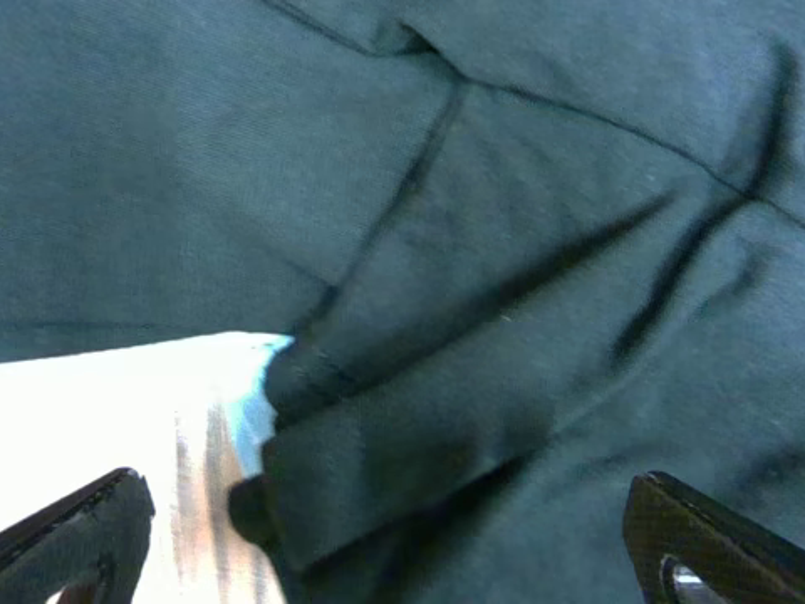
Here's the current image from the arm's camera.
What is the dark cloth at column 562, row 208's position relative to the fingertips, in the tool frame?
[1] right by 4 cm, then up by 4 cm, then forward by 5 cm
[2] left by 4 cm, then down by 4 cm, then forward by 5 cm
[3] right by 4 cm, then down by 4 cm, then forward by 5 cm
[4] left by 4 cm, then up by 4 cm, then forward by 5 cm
1
